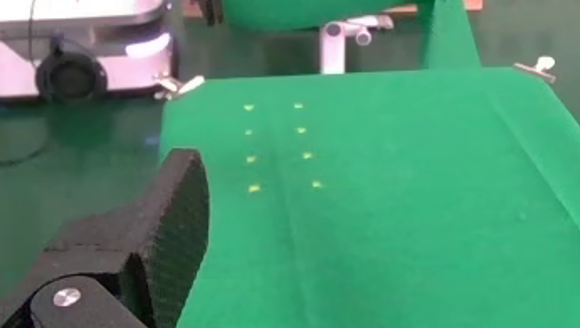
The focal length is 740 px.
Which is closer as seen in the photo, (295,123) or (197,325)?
(197,325)

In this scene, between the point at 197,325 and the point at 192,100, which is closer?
the point at 197,325

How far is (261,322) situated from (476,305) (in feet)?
0.680

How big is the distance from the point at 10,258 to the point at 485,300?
44.57 inches

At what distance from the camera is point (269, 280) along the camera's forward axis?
2.477ft

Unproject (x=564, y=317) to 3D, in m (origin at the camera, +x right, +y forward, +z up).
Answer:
(0.264, 0.683, -0.147)

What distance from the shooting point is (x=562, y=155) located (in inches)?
34.90

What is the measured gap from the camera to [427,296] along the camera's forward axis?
0.717 metres

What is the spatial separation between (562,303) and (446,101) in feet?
1.258

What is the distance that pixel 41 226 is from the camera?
5.381 feet

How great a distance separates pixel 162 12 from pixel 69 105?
0.352 meters

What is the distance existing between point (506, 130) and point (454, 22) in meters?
0.614

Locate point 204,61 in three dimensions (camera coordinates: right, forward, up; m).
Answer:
(-0.245, 2.216, 0.306)

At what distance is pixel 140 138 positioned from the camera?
1879mm

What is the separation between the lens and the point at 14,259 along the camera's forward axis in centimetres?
155.7

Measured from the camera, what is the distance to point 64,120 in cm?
196.1

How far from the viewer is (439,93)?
1.023 meters

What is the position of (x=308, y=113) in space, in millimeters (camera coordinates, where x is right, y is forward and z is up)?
(28, 1003, 69)

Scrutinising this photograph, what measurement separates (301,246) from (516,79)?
1.489 ft

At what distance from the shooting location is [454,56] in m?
1.442
